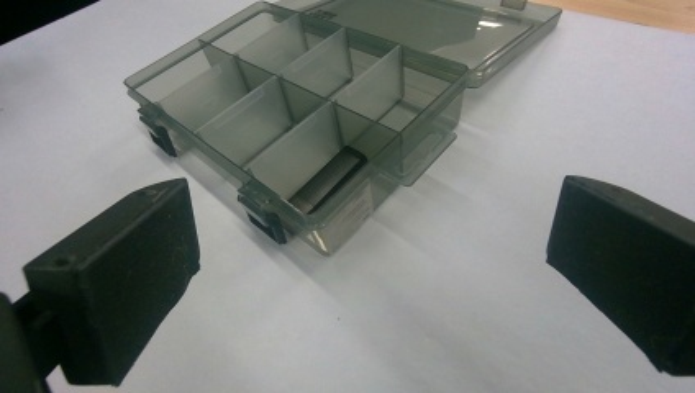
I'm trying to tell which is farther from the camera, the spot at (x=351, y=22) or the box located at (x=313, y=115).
spot at (x=351, y=22)

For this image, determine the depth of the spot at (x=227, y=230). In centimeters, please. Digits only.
20.9

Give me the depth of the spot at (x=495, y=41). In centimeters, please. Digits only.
28.1

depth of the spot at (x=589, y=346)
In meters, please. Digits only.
0.146

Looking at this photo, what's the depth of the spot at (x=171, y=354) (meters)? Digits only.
0.169

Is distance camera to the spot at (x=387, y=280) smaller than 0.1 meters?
no

